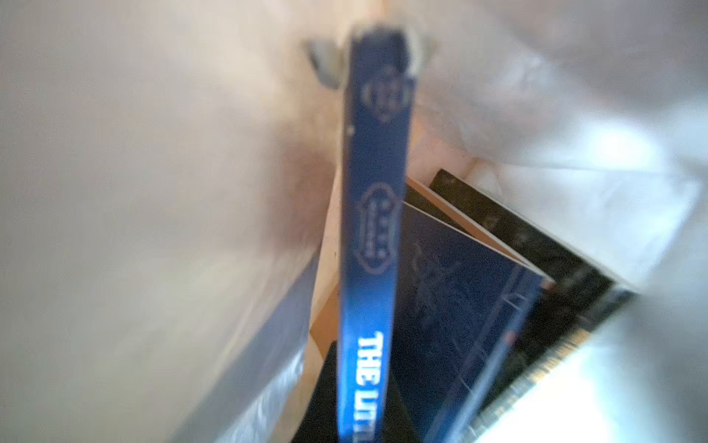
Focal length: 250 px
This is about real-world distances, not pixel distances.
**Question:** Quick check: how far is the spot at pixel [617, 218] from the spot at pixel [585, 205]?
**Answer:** 0.016 m

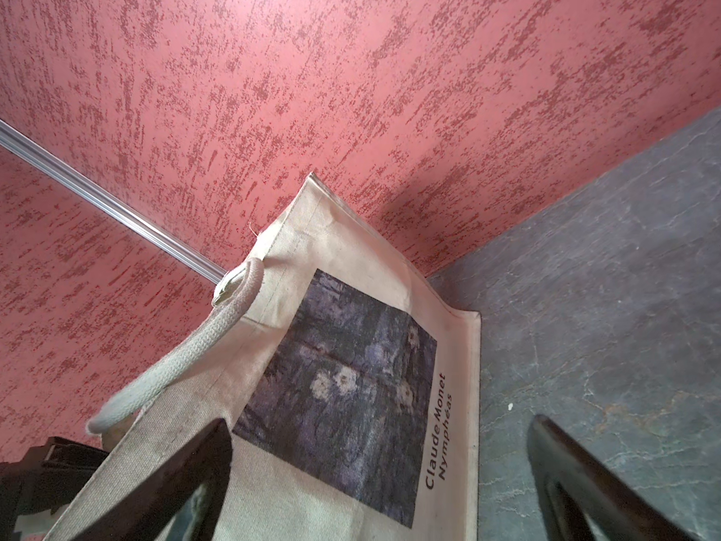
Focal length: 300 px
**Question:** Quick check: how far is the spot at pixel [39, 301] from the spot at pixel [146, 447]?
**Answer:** 0.737 m

